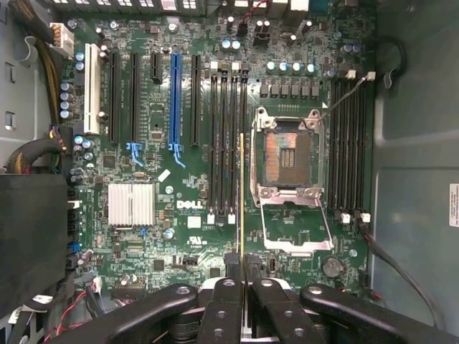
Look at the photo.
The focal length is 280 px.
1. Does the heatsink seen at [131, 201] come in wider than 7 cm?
nope
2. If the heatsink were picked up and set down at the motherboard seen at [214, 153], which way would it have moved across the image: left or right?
right
